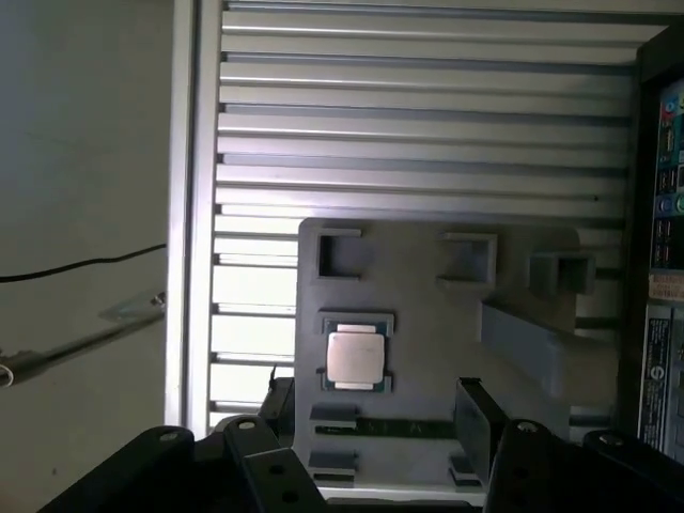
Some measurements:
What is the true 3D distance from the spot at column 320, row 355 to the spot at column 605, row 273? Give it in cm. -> approximately 23.5 cm
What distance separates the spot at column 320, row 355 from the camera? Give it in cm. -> approximately 33.0 cm
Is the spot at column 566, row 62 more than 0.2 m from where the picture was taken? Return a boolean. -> true
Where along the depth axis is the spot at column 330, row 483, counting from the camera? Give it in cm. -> approximately 31.1 cm
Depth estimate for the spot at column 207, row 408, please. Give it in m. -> approximately 0.341 m
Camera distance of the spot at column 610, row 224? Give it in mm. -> approximately 330 mm
